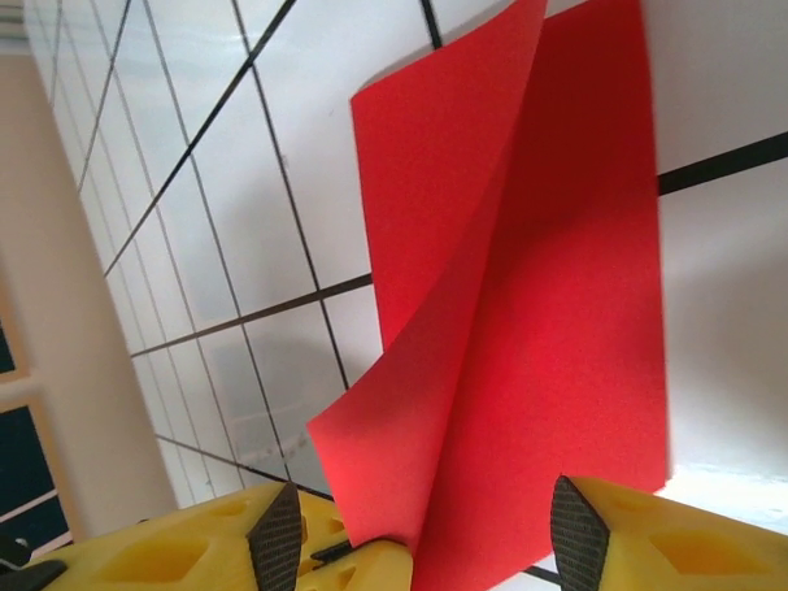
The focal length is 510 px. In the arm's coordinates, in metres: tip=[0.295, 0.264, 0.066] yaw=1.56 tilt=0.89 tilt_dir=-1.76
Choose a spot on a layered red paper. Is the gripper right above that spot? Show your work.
Layered red paper: at (506, 148)
Going straight down, the gripper lands at: (591, 411)
Offset right in the image ≈ -0.027 m
Offset up in the image ≈ 0.061 m
Image right, in the arm's axes = (cos(yaw), sin(yaw)) = (cos(1.56), sin(1.56)) = (0.011, 1.000)
Image up, in the arm's axes = (-sin(yaw), cos(yaw)) = (-1.000, 0.011)
Move = offset right × image right + offset up × image up = -0.027 × (0.011, 1.000) + 0.061 × (-1.000, 0.011) = (-0.061, -0.026) m
New position = tip + move = (0.295, 0.264) + (-0.061, -0.026) = (0.234, 0.238) m
Length of the move = √((-0.061)² + (-0.026)²) = 0.066 m
Lined up (within 0.02 m)? 0.066 ≥ 0.02, so no
